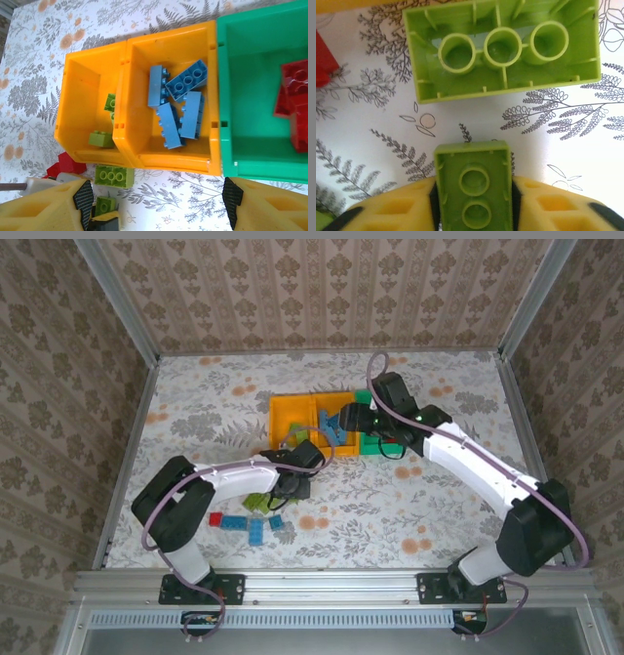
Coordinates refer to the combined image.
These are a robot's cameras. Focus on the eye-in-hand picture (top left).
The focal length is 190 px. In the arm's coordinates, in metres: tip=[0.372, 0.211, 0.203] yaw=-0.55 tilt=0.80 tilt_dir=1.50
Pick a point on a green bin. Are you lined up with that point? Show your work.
Green bin: pixel (246, 106)
Where the gripper would land if it went straight down: (209, 172)
Error right in the picture ~ 0.050 m
Error up in the picture ~ 0.085 m
Picture right, in the arm's axes = (cos(yaw), sin(yaw)) = (cos(-0.55), sin(-0.55)) = (0.853, -0.523)
Picture up, in the arm's axes = (-sin(yaw), cos(yaw)) = (0.523, 0.853)
Move = error right * picture right + error up * picture up = 0.050 * (0.853, -0.523) + 0.085 * (0.523, 0.853) = (0.087, 0.046) m
Goal = tip + move = (0.372, 0.211) + (0.087, 0.046) = (0.459, 0.257) m
Length of the move = sqrt(0.087**2 + 0.046**2) = 0.098 m
Lined up (within 0.02 m)? 0.098 >= 0.02, so no
